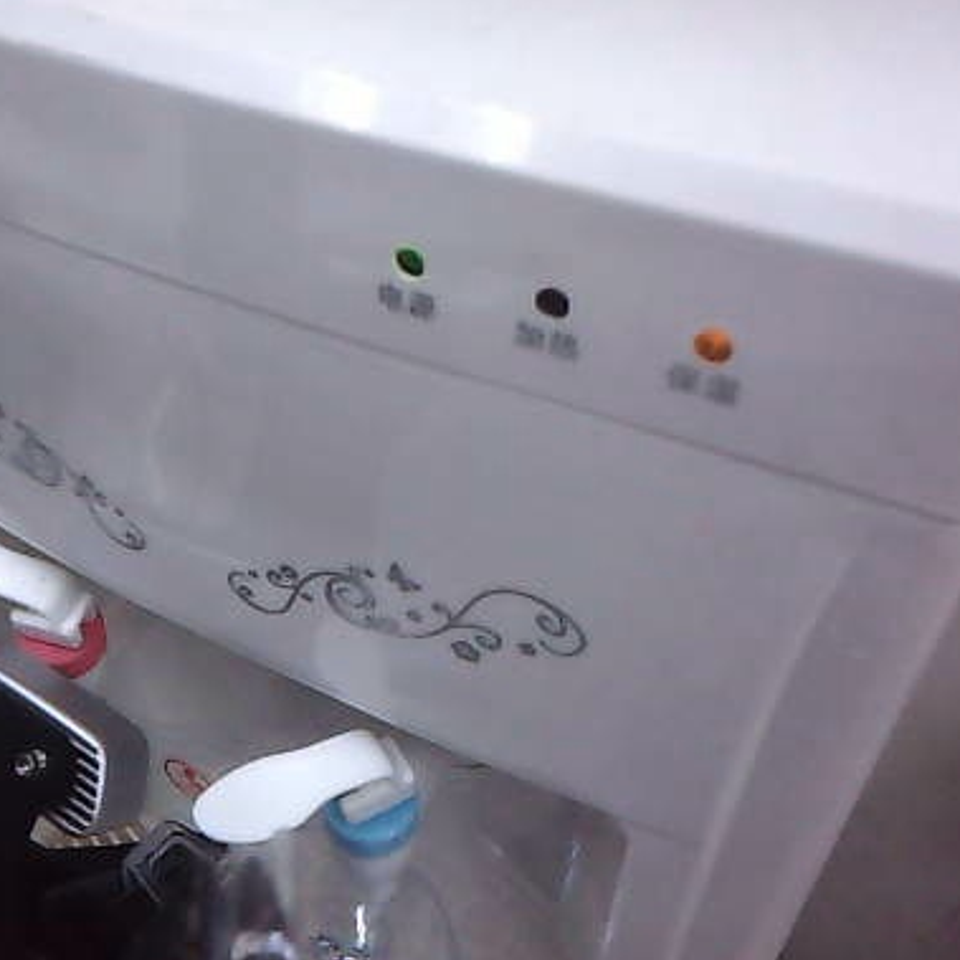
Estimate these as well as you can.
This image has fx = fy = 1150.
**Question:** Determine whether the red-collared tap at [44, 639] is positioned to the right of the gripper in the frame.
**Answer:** No.

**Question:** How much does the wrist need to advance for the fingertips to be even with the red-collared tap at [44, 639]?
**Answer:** Only counting the approach direction, the red-collared tap at [44, 639] is forward of the fingertip plane by 18.3 centimeters.

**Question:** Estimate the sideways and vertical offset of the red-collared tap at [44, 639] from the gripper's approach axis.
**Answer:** Aligning the claw with the red-collared tap at [44, 639] in the gripper frame takes 7.5 centimeters left and 14.6 centimeters down.

